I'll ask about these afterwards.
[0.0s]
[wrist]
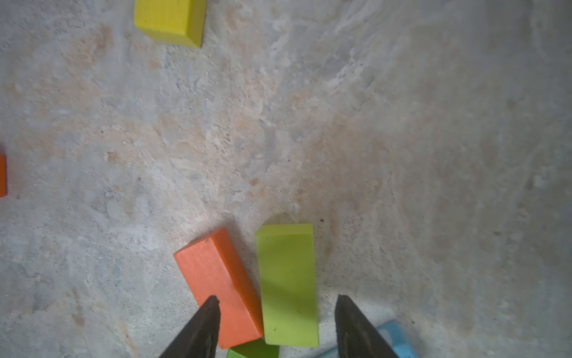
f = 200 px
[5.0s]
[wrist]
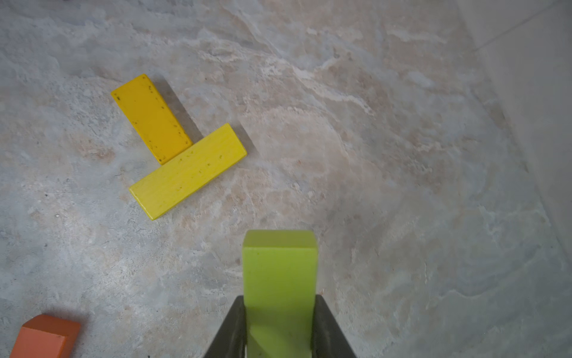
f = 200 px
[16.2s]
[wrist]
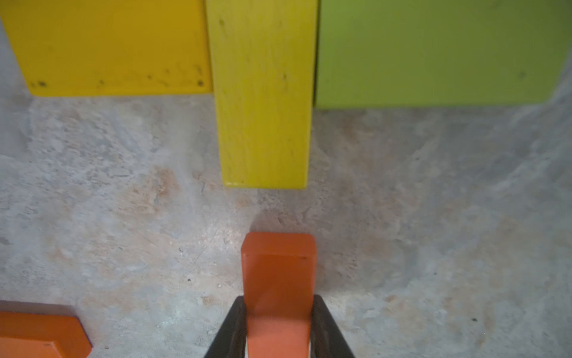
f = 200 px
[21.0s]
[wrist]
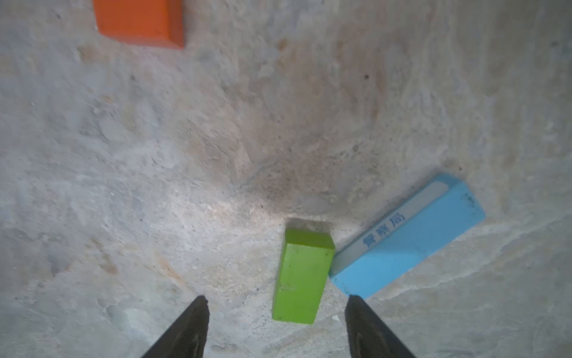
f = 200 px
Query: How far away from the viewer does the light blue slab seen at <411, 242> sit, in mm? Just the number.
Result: 115
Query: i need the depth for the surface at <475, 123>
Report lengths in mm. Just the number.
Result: 107
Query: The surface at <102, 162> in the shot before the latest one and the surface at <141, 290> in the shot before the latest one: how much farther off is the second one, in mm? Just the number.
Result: 25
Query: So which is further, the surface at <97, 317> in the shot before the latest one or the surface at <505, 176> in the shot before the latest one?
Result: surface at <97, 317> in the shot before the latest one
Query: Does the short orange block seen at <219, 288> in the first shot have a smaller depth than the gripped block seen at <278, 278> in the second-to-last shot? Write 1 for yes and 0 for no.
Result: 0
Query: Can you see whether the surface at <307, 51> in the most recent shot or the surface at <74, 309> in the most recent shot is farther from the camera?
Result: surface at <74, 309> in the most recent shot
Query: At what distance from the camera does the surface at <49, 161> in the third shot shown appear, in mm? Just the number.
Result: 89
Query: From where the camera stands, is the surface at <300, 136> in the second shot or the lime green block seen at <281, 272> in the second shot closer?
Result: lime green block seen at <281, 272> in the second shot
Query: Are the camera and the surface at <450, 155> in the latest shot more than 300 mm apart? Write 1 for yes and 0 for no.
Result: 0
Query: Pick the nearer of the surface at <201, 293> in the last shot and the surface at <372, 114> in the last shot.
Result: surface at <372, 114> in the last shot
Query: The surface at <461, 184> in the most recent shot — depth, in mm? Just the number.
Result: 104
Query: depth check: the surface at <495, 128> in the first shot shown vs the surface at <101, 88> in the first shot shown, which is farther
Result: surface at <101, 88> in the first shot shown
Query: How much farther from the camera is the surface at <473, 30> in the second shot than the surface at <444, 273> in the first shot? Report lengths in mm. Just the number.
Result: 136
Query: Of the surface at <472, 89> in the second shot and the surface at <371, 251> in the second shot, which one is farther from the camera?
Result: surface at <472, 89> in the second shot
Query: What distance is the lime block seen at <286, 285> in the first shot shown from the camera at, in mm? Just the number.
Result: 107
